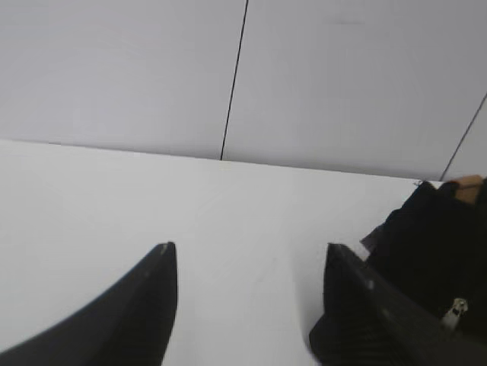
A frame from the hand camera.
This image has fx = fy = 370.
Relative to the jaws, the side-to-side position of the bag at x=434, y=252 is 0.12 meters to the right.
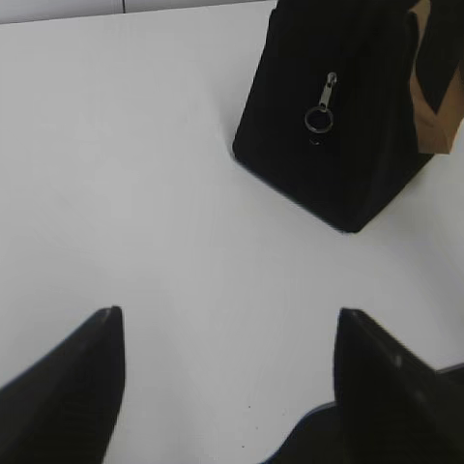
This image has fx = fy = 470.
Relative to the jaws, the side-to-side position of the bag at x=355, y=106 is 0.10 meters to the right.
